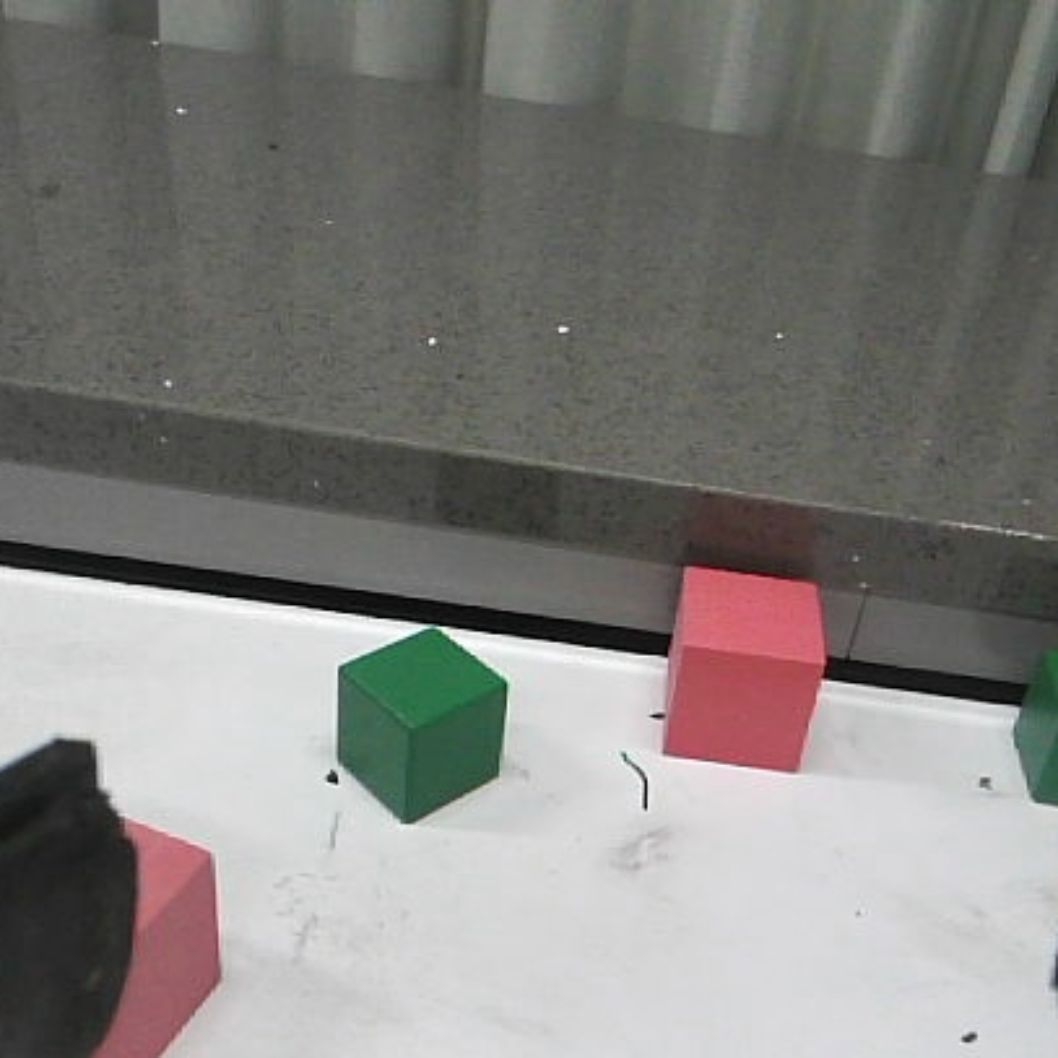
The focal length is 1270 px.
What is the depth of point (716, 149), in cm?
102.0
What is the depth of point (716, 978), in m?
0.448
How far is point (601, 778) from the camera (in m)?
0.526
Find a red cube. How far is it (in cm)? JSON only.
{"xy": [744, 669], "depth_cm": 51.3}
